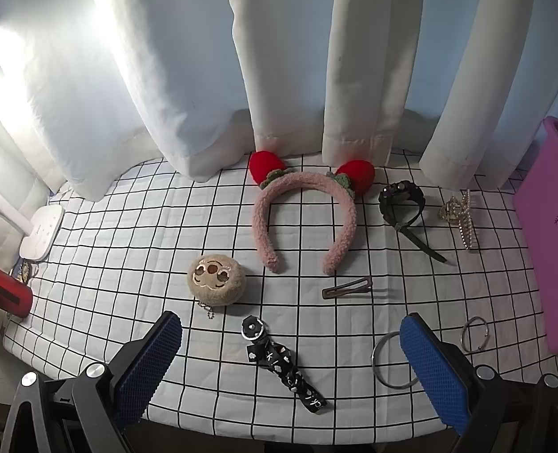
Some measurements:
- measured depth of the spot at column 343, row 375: 0.278 m
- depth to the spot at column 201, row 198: 0.442 m
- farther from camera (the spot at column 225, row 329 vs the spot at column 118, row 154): the spot at column 118, row 154
